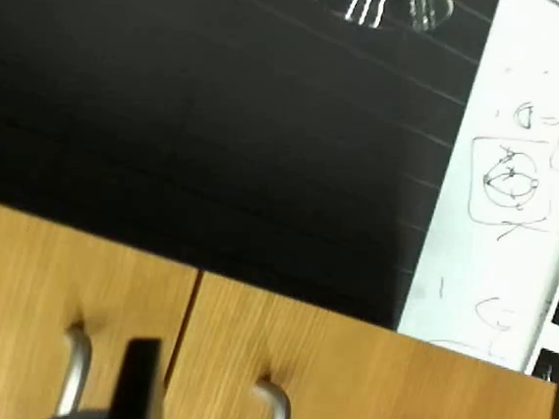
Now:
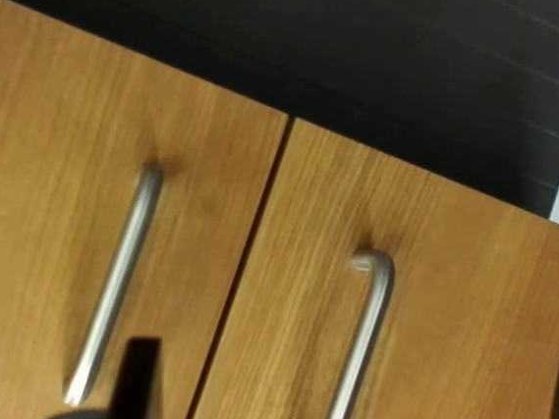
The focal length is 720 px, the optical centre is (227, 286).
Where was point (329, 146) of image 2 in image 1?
[233, 294]
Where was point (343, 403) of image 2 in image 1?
out of view
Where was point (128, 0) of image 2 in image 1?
[28, 66]
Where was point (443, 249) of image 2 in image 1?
[329, 372]
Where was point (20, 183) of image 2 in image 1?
out of view
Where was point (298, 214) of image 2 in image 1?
[207, 354]
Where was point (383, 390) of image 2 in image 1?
out of view
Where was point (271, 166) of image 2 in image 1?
[183, 315]
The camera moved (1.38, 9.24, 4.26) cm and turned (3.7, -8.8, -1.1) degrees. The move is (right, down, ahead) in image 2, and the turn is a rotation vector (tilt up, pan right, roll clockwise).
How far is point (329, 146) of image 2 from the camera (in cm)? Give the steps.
Match in image 1: (233, 294)
Lens distortion: small
Without the rotation = (233, 294) rotated by (-3.7, 8.8, 1.1) degrees = (344, 342)
Disparity in y = 342 - 146 = 196 px
Pixels from centre = 342 - 286 = 56 px
Depth = (focal length * move down - pixels from centre * move ahead) / disparity = (720 * 9.24 - 56 * 4.26) / 196 = (6652.8 - 238.56) / 196 = 6414.24 / 196 = 32.7 cm
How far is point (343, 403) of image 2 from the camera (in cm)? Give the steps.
Match in image 1: out of view, so can't triangulate
Depth by eye ≈ 29.7 cm
